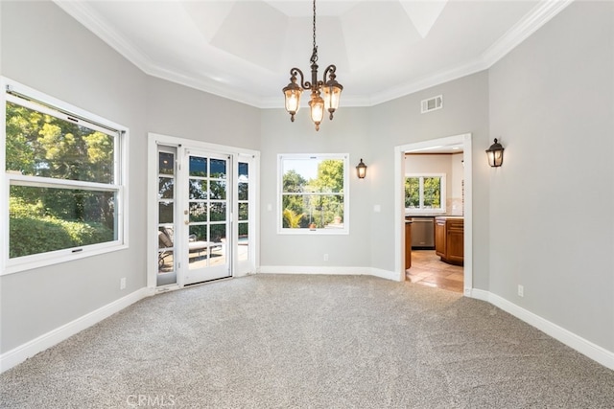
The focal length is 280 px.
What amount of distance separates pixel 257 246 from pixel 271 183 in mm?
1148

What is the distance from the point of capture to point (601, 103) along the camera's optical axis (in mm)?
2227

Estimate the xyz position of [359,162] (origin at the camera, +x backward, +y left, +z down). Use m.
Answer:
(-4.97, -0.92, -0.74)

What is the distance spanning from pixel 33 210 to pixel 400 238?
4440mm

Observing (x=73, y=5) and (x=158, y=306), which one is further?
(x=158, y=306)

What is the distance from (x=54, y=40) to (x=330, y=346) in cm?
359

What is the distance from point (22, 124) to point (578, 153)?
15.1 ft

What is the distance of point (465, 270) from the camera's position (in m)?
3.88

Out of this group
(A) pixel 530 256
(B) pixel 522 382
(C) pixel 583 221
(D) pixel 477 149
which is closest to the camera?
(B) pixel 522 382

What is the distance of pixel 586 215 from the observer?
2.35 m

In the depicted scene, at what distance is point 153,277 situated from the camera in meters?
3.88

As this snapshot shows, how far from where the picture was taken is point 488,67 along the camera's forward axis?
362 cm

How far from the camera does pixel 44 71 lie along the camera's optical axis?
239 cm

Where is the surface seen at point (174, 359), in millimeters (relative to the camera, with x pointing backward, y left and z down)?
(-2260, 1058, 1238)

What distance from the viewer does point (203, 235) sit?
4.44m

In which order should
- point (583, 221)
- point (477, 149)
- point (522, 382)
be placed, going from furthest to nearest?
point (477, 149) > point (583, 221) > point (522, 382)

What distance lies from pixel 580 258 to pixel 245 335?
9.93 ft

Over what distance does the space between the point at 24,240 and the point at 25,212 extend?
233 millimetres

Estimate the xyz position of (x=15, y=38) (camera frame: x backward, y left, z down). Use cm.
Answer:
(-216, 221, -126)

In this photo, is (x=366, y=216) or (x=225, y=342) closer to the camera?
(x=225, y=342)

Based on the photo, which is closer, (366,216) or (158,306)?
(158,306)

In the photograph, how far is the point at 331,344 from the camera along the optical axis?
2514 mm

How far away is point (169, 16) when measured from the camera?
2.88 metres
